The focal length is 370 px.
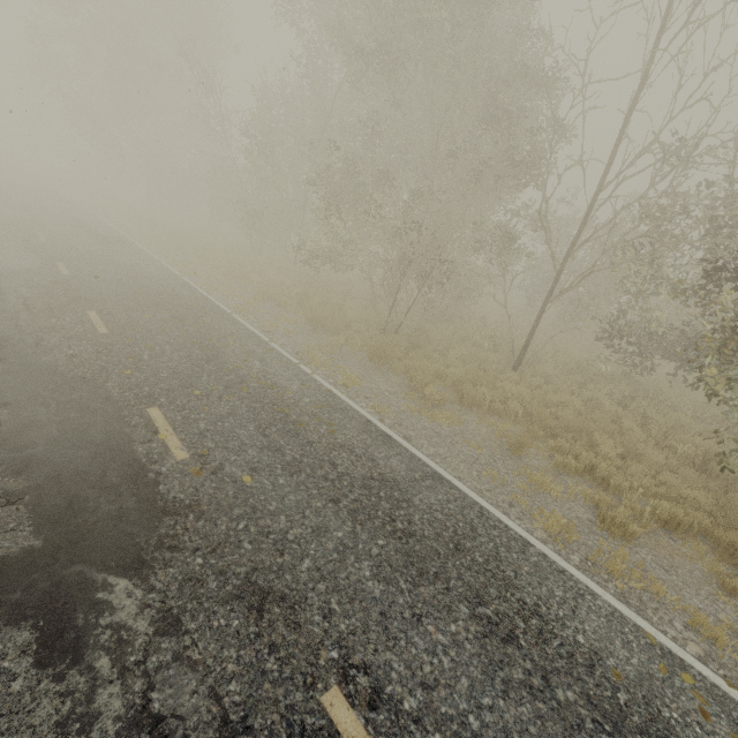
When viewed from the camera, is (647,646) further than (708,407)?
No

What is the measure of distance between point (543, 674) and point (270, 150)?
70.5 ft

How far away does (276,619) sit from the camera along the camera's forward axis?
3604mm

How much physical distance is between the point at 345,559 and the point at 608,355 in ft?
41.7

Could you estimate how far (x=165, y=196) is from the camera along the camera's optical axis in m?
31.9

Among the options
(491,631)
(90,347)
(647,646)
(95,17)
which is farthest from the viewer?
(95,17)

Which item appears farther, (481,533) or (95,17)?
(95,17)

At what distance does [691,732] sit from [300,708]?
148 inches

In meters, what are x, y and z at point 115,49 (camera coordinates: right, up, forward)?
(-15.49, 19.58, 22.58)

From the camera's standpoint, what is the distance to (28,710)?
271cm

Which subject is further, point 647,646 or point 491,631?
point 647,646

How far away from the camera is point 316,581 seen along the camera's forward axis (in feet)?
13.3

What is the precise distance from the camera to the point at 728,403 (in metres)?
8.27

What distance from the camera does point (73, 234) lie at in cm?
1636

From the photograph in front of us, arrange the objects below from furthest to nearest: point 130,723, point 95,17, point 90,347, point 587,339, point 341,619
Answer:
point 95,17, point 587,339, point 90,347, point 341,619, point 130,723

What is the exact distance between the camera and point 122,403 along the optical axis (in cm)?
619

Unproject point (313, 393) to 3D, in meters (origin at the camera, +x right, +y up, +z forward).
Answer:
(-1.22, -0.54, 8.04)

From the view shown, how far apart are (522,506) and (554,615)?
209cm

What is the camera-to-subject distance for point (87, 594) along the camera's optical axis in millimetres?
3473

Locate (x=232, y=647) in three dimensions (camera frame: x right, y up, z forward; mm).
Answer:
(-1230, -2506, 3320)

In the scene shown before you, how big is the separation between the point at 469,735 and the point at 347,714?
1.05 m

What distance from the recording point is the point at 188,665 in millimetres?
3135
